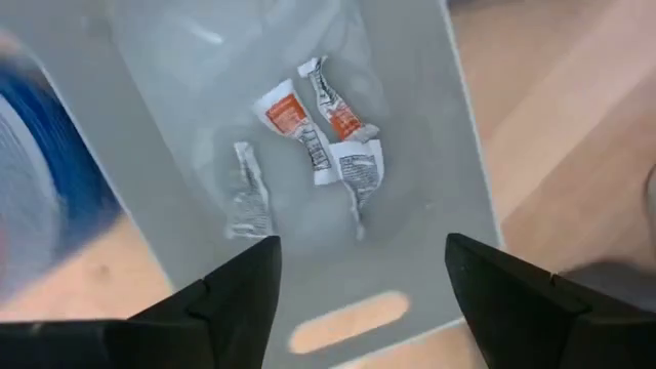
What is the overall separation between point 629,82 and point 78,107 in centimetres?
28.2

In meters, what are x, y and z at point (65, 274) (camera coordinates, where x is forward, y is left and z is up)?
(0.196, 0.158, -0.051)

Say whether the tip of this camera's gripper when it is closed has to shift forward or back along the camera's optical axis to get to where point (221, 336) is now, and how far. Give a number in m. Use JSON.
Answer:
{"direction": "back", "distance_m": 0.047}

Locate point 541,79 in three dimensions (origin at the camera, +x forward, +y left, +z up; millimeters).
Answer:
(184, -118, 61)

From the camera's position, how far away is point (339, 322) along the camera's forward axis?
8.61 inches

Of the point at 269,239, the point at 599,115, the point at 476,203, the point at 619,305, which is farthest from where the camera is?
the point at 599,115

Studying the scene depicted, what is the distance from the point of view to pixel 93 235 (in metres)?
0.149

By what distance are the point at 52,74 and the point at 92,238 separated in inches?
2.79

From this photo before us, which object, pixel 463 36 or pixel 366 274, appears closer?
pixel 463 36

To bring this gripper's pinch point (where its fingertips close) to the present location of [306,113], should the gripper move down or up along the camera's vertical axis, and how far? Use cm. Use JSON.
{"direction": "up", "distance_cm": 5.9}

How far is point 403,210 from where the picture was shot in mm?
194

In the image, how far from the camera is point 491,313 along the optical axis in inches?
3.17

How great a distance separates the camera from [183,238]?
18.3 cm

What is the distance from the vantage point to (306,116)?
176 millimetres

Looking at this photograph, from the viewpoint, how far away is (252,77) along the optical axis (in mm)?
170

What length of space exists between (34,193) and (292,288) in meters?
0.136

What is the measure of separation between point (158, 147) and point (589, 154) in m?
0.248

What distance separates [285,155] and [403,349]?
0.511 feet

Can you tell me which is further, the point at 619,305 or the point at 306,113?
the point at 306,113

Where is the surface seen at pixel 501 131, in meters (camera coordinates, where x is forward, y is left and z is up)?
(0.191, -0.099, 0.033)

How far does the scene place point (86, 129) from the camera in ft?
0.454

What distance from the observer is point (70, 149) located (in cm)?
12.9

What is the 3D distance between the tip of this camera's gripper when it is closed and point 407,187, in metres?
0.088

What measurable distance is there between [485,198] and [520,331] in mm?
55

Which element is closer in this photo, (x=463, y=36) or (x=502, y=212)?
(x=463, y=36)

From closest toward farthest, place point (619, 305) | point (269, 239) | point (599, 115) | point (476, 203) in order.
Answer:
point (619, 305) → point (269, 239) → point (476, 203) → point (599, 115)

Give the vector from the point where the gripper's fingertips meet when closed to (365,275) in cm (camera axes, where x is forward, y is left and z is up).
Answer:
(9.8, -1.2, -3.5)
